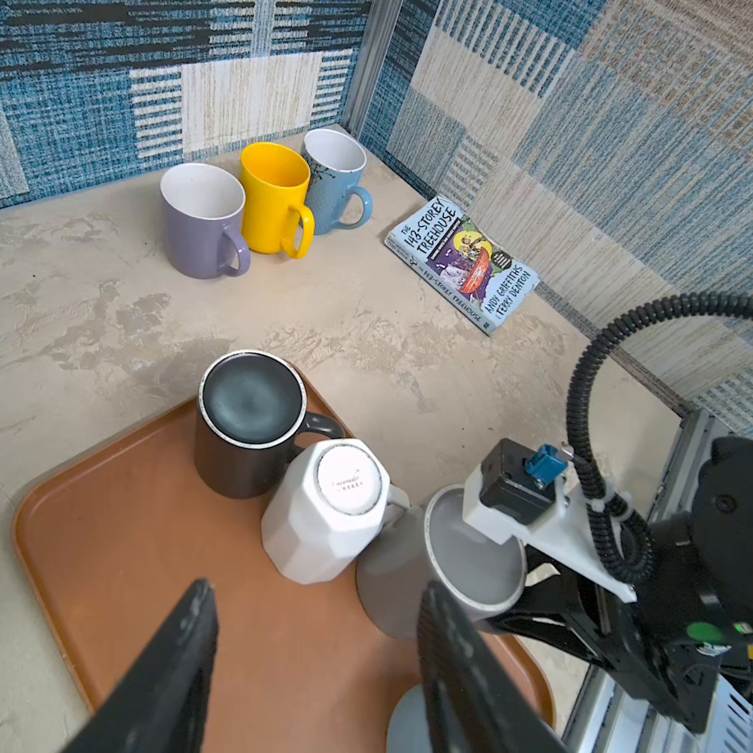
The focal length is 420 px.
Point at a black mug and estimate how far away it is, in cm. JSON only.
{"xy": [255, 416], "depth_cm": 30.5}
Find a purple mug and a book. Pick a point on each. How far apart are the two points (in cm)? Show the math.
Purple mug: at (201, 189), depth ≈ 47.9 cm
Book: at (439, 241), depth ≈ 61.3 cm
Difference across the image ≈ 30.8 cm
Depth difference = 61.3 - 47.9 = 13.4 cm
Straight-line distance = √(difference across the image² + depth difference²) = √(30.8² + 13.4²) = 33.6 cm
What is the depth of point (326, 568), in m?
0.305
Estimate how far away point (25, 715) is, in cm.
26.4
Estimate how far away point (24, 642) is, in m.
0.282
